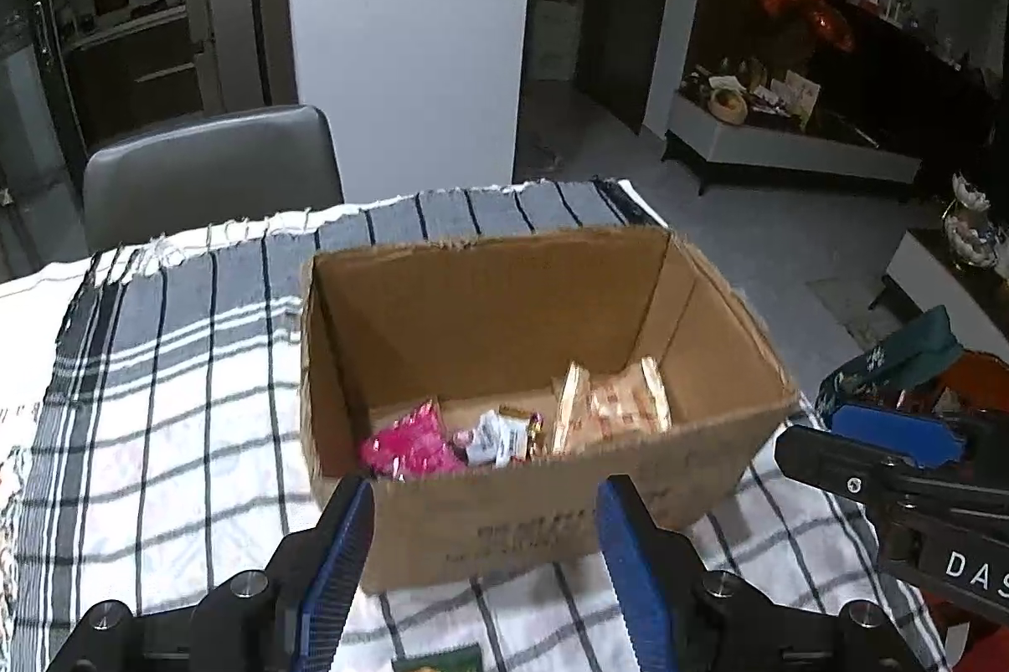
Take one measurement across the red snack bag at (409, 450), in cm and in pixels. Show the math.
Physical size ~ 4.8 cm
Opposite edges: (371, 469), (444, 435)
Size in pixels = sqrt((444 - 371)**2 + (469 - 435)**2) = 81 px
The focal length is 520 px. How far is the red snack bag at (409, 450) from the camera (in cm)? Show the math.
Depth = focal length * physical size / size in pixels = 520 * 4.8 / 81 = 30.8 cm
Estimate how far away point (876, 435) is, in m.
0.150
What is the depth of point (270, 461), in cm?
35.3
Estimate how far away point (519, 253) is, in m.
0.301
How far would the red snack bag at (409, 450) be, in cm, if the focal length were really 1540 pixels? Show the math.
Depth = focal length * physical size / size in pixels = 1540 * 4.8 / 81 = 91.3 cm
